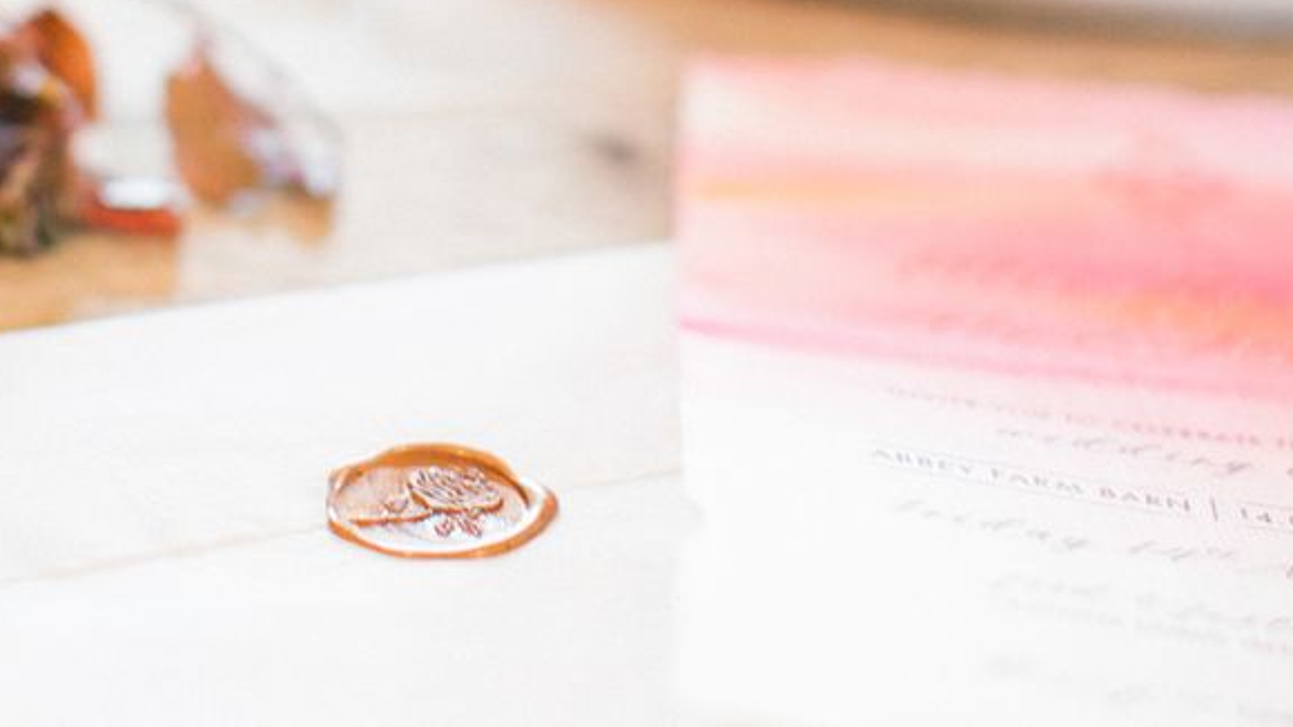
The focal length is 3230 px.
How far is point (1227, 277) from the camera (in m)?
0.464
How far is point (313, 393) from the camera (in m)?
0.421
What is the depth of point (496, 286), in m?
0.452
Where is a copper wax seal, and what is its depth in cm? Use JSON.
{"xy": [438, 502], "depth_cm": 39.9}
